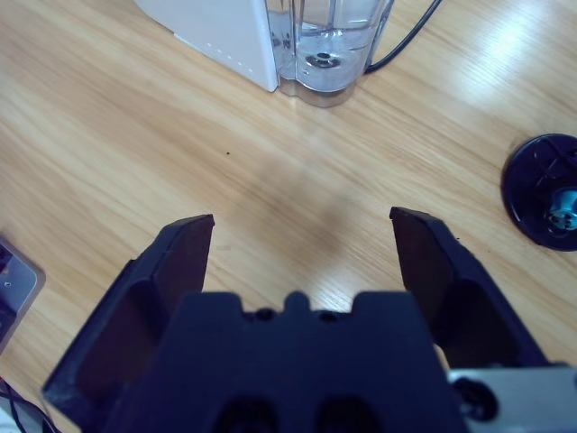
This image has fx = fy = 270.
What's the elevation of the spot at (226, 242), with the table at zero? The spot at (226, 242) is 0.0 in above the table.
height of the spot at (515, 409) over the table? Relative to the table, the height of the spot at (515, 409) is 8.0 in.
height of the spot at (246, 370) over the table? Measured up from the table, the spot at (246, 370) is at 8.0 in.
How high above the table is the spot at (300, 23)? The spot at (300, 23) is 3.4 in above the table.
